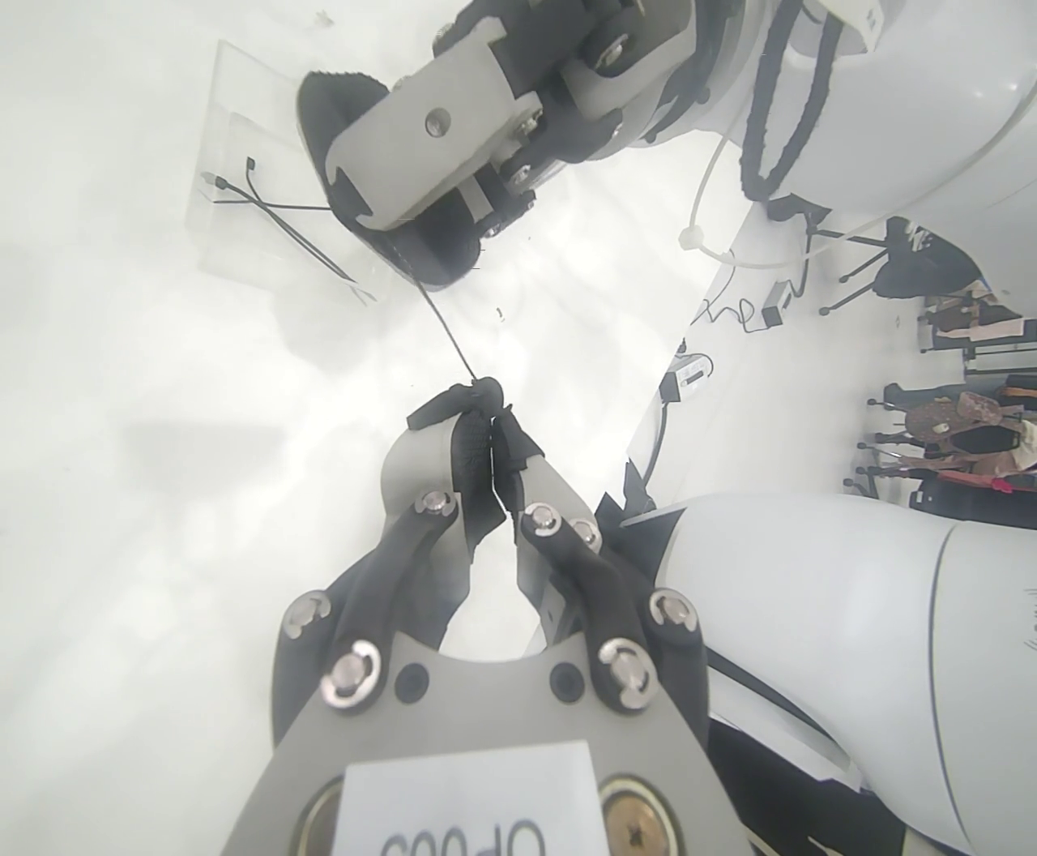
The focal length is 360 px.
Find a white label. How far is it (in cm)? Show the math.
Location: (531, 801)
Endpoints: (342, 798), (598, 798)
Apparent size = 598 - 342 = 256 px
Physical size ≈ 3.4 cm
Depth = focal length · physical size / apparent size = 360 · 3.4 / 256 = 4.8 cm
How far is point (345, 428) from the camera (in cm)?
24.1
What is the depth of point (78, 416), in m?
0.175
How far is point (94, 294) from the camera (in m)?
0.177
